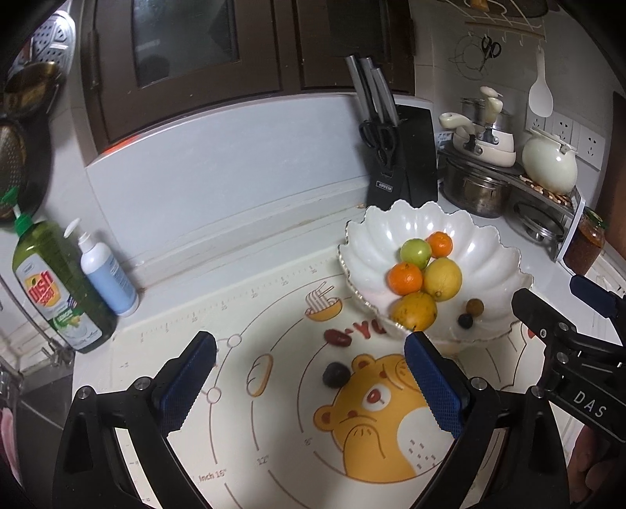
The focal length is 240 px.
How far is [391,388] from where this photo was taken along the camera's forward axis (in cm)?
22.7

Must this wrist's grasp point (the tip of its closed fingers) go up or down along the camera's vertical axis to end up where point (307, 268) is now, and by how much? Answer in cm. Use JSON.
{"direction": "up", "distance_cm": 3.0}

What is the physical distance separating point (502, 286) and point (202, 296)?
0.466 m

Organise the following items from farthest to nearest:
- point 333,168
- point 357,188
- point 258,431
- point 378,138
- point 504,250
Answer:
1. point 357,188
2. point 333,168
3. point 378,138
4. point 504,250
5. point 258,431

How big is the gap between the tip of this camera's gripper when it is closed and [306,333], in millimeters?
171

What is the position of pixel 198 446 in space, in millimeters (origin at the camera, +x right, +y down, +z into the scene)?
(-119, 193, 183)

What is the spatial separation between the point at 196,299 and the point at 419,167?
46.7cm

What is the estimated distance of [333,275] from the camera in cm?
36.8

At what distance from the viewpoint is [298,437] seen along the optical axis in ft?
0.642

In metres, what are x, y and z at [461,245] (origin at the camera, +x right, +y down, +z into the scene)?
(0.263, -0.036, 0.358)

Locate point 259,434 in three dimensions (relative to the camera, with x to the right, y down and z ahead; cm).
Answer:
(-5.1, 17.2, 19.9)

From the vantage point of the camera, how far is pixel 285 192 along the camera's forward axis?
0.443 m

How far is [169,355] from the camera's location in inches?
10.72

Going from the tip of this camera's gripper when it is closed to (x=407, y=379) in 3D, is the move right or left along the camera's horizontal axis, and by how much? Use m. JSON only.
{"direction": "right", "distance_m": 0.109}

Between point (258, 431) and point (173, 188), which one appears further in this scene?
point (173, 188)

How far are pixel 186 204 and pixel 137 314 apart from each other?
0.206 meters

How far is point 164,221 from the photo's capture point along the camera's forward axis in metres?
0.352

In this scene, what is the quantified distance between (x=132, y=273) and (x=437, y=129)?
0.728 metres

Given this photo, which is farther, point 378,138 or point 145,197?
point 378,138

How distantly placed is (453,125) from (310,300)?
39.6cm

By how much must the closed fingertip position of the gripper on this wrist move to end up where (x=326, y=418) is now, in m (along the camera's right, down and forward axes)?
(0.017, 0.121, 0.079)

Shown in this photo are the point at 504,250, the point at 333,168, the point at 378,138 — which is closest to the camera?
the point at 504,250

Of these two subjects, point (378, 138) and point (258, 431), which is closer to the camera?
point (258, 431)

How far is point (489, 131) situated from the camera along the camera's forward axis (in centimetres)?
36.1

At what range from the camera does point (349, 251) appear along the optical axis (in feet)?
1.057

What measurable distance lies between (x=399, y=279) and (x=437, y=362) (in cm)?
22.7

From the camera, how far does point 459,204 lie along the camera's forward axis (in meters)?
0.503
